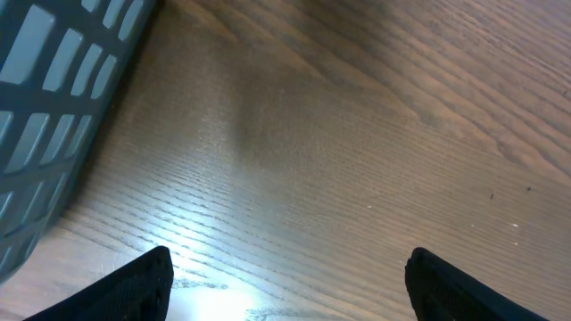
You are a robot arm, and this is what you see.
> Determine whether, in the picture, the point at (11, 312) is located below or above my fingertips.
Below.
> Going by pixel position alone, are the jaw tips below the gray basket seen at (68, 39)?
Yes.
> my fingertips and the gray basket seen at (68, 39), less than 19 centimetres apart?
Yes.
